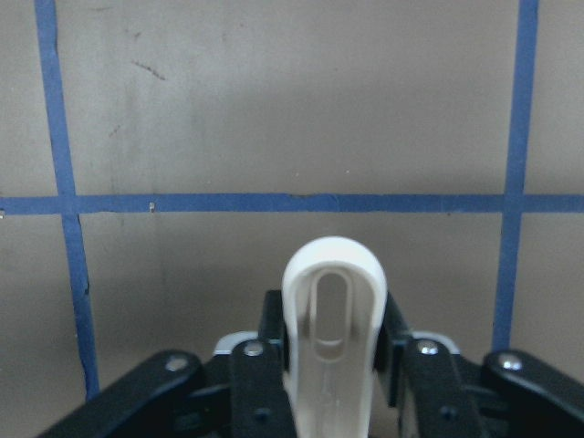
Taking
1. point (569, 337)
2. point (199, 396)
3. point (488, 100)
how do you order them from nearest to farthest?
point (199, 396) < point (488, 100) < point (569, 337)

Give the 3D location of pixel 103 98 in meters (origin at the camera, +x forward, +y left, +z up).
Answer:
(0.217, 0.099, 0.061)

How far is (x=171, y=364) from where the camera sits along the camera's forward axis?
100 mm

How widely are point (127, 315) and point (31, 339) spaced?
5.9 centimetres

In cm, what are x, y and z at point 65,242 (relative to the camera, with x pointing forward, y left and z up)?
(23.0, 12.6, -1.4)

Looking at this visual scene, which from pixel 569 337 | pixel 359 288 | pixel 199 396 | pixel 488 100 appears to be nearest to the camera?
pixel 199 396

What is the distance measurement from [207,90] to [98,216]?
0.295 ft

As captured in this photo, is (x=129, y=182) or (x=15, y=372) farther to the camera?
(x=15, y=372)

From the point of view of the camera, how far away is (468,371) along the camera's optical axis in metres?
0.106

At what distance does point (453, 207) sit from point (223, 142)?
0.124 metres

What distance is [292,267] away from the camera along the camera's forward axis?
133 millimetres

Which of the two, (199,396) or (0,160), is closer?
(199,396)

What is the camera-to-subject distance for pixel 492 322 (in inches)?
9.07

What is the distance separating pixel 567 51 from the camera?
205 millimetres

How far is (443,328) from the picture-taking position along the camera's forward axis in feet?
0.760

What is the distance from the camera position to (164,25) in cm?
21.0

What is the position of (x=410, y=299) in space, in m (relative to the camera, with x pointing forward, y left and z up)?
(0.229, -0.062, -0.045)

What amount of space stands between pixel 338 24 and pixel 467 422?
18.5cm

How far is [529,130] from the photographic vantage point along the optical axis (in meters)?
0.212

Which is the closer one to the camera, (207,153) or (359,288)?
(359,288)

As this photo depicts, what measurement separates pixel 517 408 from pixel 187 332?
18.0 centimetres

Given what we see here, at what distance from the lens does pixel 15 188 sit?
0.742 feet

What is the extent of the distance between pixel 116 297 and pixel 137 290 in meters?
0.013
